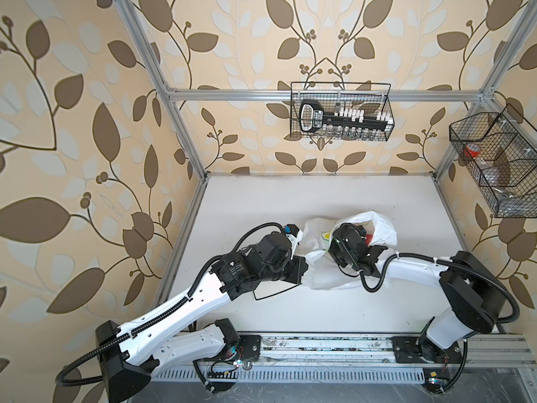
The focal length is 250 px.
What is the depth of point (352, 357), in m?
0.743
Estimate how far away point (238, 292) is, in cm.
49.6
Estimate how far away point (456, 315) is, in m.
0.491
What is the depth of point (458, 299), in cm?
45.4
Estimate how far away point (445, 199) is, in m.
1.188
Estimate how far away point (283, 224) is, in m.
0.674
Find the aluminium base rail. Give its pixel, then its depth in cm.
(282, 358), 73.7 cm
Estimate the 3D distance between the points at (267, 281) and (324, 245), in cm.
25.7
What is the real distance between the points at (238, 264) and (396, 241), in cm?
46.0
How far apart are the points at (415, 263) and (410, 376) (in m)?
0.407
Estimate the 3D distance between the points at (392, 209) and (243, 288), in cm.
80.4
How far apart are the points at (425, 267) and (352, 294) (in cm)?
28.6
